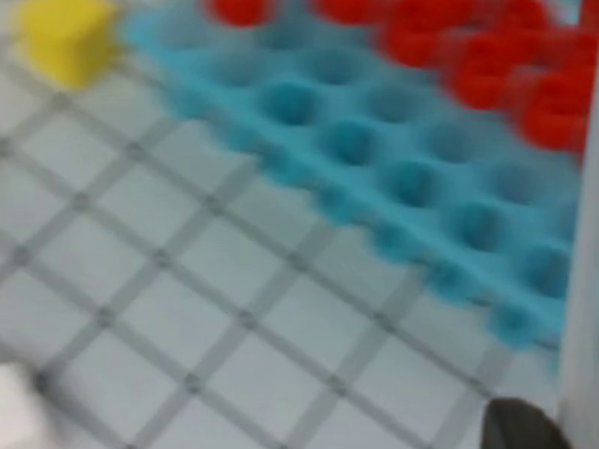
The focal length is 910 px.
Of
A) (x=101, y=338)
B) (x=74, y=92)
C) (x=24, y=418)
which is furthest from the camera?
(x=74, y=92)

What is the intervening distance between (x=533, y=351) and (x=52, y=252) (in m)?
0.23

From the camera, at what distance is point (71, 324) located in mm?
399

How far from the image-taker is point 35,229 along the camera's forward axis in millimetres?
422

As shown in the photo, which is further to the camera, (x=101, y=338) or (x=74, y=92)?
(x=74, y=92)

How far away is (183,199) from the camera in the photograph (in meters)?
0.45

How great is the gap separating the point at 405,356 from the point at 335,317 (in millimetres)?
36

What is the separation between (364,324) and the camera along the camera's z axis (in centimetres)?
42.1

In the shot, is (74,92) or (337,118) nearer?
(337,118)

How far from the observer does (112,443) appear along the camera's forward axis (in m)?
0.37

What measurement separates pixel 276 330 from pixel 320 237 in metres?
0.06

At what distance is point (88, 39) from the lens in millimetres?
463

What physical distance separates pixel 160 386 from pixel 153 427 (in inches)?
0.73

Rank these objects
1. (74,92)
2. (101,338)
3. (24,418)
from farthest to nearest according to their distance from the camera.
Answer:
(74,92) > (101,338) > (24,418)

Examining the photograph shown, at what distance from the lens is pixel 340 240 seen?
44.5 cm

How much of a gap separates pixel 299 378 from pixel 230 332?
3.8 centimetres

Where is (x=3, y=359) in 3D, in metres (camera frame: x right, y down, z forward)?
(-0.126, 0.058, 0.385)

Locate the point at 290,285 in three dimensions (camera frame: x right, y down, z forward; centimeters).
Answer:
(-0.4, 2.9, 42.7)

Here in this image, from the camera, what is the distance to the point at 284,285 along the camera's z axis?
427 mm

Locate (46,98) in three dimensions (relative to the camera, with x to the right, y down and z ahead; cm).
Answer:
(-13.1, -6.5, 46.7)

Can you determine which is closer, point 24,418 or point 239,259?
point 24,418

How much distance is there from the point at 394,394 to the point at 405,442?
2.2 centimetres

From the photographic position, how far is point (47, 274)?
411mm
